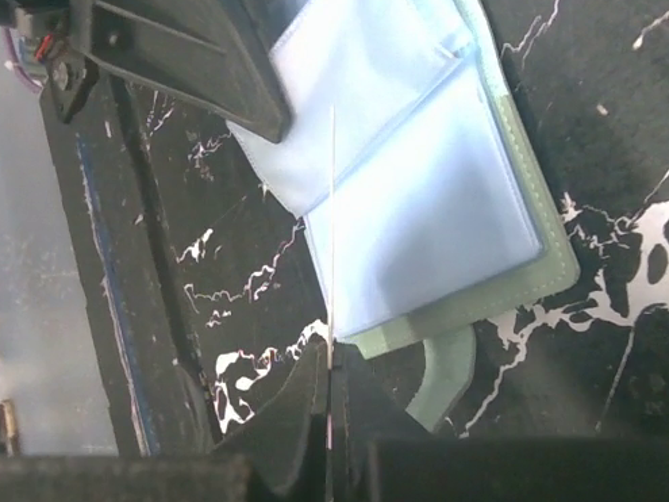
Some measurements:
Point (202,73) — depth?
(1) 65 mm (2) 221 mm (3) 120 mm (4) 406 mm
(2)

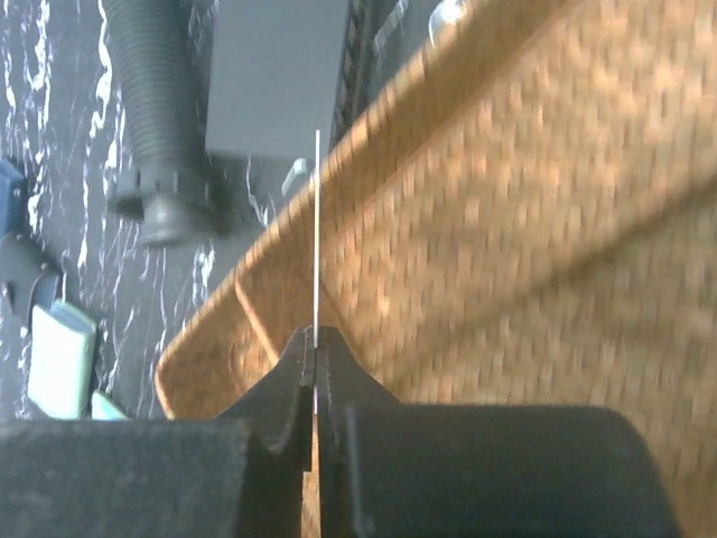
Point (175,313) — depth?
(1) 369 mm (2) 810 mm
(1)

